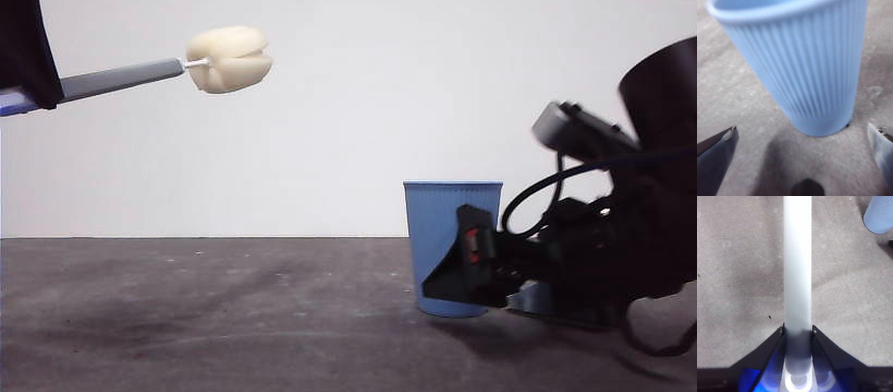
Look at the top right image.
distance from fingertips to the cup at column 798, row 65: 6.0 centimeters.
